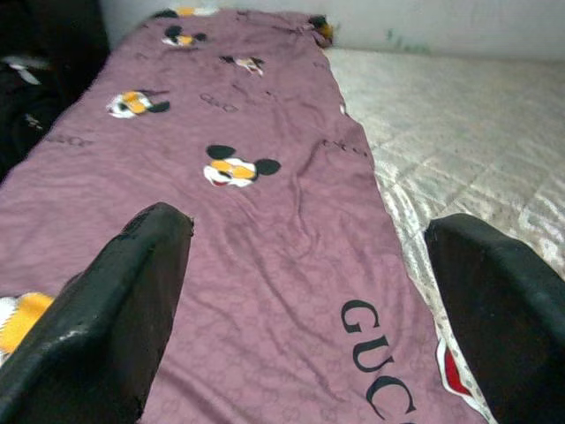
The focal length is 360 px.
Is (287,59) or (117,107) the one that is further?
(287,59)

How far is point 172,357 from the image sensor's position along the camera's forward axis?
1.187ft

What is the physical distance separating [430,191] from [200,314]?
46.2 cm

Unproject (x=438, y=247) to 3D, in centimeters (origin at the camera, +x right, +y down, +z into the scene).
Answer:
(4.2, 1.1, 9.8)

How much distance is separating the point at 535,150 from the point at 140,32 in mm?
1115

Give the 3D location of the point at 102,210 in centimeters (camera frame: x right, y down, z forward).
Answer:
(-26.9, 0.4, 53.7)

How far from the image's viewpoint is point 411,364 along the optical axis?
35.8 centimetres

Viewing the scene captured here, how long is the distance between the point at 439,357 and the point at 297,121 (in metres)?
0.543

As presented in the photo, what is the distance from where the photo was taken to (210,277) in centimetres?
44.7

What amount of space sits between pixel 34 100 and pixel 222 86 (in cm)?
51.6

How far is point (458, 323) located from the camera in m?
0.087

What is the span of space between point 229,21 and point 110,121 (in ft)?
1.967

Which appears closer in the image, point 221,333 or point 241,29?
point 221,333

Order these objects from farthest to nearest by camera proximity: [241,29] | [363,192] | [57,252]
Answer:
[241,29]
[363,192]
[57,252]

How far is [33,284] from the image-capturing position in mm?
424

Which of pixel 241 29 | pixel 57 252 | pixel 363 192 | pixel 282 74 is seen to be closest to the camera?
pixel 57 252

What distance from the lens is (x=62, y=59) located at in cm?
99.9

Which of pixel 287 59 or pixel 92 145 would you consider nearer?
pixel 92 145

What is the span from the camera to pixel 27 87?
95.4 centimetres

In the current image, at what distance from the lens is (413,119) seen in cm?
87.0

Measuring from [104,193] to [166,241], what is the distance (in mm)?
553

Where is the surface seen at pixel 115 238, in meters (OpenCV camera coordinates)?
(-0.035, 0.006, 0.075)

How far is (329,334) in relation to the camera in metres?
0.392
